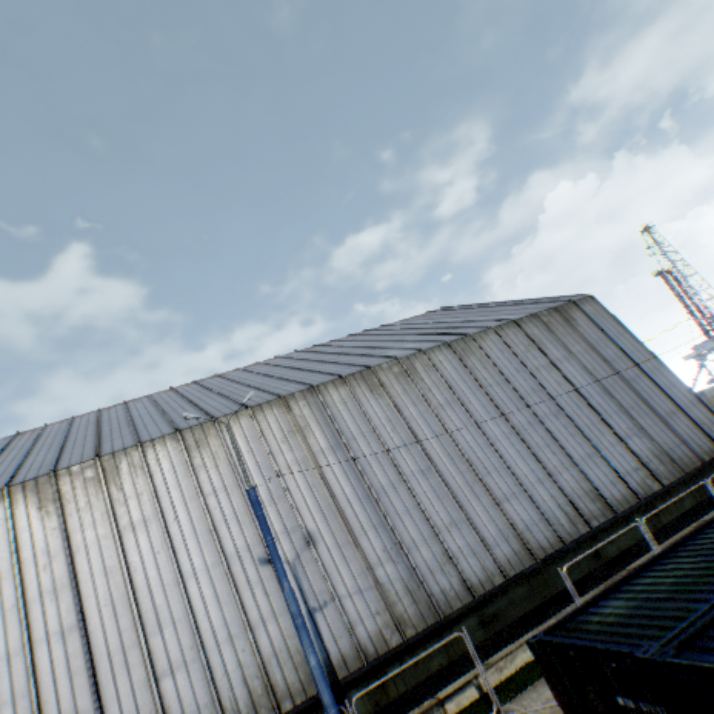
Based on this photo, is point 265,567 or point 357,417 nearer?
point 265,567

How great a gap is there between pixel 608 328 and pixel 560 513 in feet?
38.7

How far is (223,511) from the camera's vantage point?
16.8 m

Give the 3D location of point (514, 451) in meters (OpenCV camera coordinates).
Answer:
(6.42, 3.95, 21.10)

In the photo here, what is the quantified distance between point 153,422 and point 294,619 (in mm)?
12037

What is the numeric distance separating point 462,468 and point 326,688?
10277 millimetres

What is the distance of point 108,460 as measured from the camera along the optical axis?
55.5 ft

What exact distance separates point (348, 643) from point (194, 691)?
15.3 ft

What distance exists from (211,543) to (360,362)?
11.0 meters

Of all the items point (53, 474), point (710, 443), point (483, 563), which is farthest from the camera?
point (710, 443)

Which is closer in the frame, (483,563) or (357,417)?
(483,563)

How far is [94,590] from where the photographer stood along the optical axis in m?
14.5

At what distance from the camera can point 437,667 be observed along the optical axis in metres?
15.8

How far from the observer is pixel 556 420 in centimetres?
2259

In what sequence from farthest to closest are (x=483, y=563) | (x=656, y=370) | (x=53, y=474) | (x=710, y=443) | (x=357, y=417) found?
1. (x=656, y=370)
2. (x=710, y=443)
3. (x=357, y=417)
4. (x=483, y=563)
5. (x=53, y=474)

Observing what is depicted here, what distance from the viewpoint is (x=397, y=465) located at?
19.3 m

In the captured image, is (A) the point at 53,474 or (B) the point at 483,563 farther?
(B) the point at 483,563

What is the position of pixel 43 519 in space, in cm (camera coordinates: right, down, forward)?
(-1026, 535, 1530)

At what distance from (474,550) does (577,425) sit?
800 cm

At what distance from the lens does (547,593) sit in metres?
18.0

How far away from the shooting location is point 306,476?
18.3 meters

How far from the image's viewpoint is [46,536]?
49.3 feet

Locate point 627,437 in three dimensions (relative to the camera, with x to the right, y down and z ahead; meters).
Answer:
(11.76, 3.60, 22.90)
